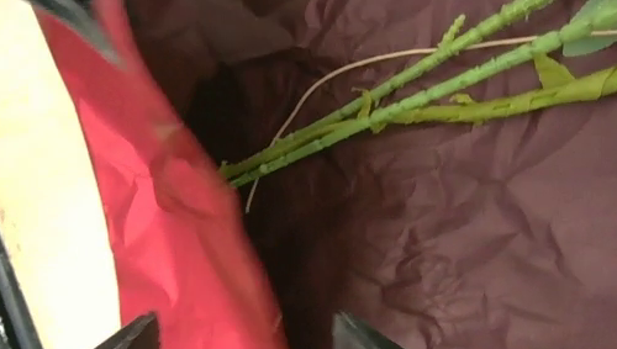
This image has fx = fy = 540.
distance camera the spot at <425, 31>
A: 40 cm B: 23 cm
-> B
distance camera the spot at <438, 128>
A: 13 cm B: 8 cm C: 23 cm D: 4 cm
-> C
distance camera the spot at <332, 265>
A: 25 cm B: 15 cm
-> A
